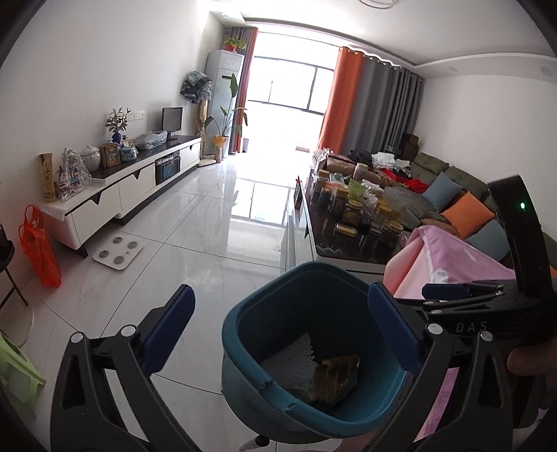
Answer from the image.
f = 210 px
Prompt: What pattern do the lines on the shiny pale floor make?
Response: The thin lines divide the floor into large rectangular tiles.

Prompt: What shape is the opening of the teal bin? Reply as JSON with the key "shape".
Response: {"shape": "round"}

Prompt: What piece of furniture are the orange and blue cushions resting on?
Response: The sofa

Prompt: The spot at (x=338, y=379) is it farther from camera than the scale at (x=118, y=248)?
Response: Nope.

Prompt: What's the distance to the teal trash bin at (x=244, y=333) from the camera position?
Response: The camera is separated from the teal trash bin at (x=244, y=333) by 0.21 m.

